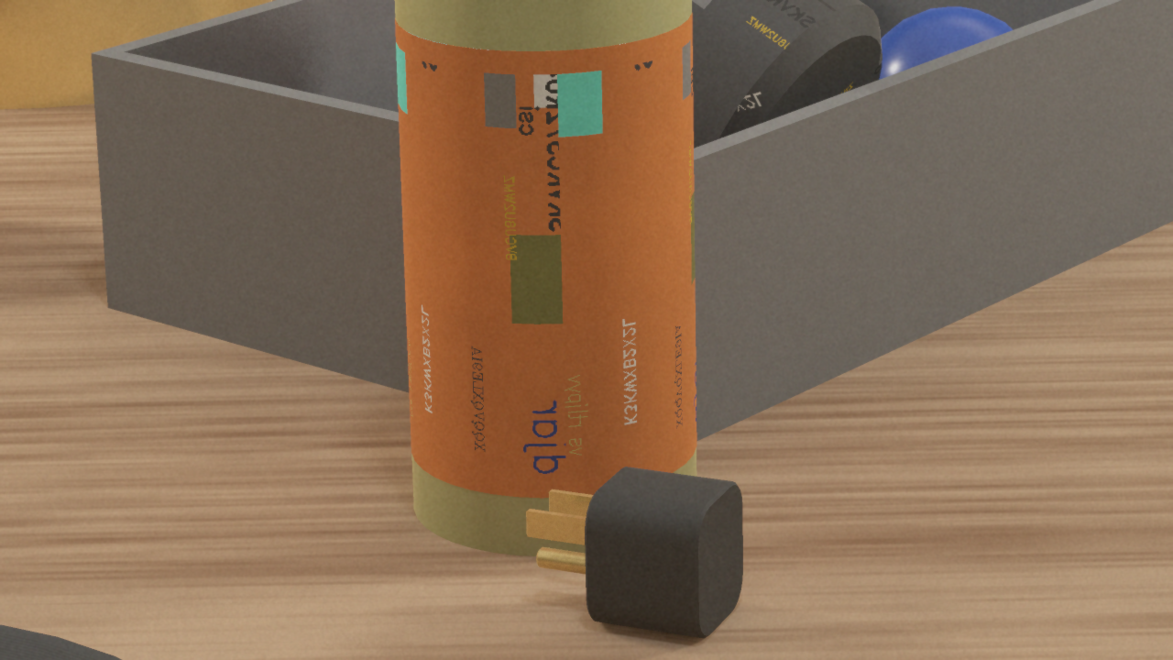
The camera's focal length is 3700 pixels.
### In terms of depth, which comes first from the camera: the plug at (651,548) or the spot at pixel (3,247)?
plug at (651,548)

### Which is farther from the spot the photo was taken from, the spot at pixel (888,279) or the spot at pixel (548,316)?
spot at pixel (888,279)

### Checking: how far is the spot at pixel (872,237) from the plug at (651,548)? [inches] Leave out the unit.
7.7

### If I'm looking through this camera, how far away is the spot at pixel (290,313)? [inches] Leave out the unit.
39.7

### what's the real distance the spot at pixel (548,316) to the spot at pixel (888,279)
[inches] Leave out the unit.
6.7

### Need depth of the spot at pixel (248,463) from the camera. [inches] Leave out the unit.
37.0

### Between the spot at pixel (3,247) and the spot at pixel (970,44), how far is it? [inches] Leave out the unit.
11.7

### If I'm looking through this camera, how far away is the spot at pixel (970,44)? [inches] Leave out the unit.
43.6

